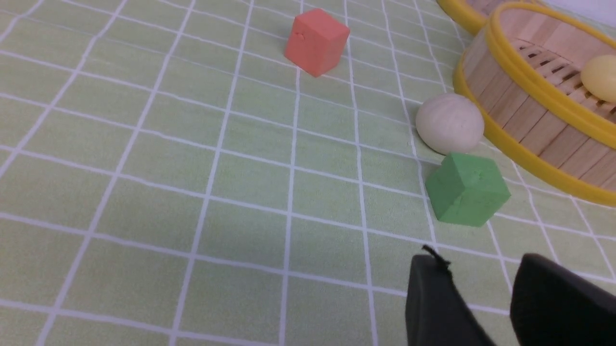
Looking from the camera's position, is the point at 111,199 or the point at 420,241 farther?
the point at 420,241

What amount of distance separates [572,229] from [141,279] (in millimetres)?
314

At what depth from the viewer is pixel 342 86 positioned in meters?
0.36

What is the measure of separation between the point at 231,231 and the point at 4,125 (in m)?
0.13

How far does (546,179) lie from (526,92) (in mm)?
77

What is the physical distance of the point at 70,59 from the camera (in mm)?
279

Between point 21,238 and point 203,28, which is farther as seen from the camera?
point 203,28

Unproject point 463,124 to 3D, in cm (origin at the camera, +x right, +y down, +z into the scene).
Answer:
(11.5, -4.1, 32.5)

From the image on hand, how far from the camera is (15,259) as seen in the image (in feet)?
0.63

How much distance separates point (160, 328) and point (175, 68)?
186 mm

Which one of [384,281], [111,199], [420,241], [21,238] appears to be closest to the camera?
[21,238]

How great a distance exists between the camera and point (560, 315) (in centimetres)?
9.3

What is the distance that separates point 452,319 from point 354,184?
207 millimetres

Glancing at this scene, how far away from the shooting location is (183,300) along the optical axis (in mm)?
203

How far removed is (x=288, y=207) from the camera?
0.26 metres

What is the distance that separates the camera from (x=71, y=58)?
28.0cm

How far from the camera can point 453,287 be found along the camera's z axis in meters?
0.10

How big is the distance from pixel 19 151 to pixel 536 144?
36.3 cm

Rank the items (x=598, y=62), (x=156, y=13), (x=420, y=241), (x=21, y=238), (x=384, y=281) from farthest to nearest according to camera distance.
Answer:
(x=598, y=62) > (x=156, y=13) > (x=420, y=241) > (x=384, y=281) > (x=21, y=238)

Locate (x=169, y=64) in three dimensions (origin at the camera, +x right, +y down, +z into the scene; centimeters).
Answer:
(-9.9, -8.0, 30.8)

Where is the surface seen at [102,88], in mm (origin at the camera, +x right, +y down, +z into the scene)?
(-129, -56, 272)

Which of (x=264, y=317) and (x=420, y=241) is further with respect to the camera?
(x=420, y=241)

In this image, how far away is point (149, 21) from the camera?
33.2 centimetres
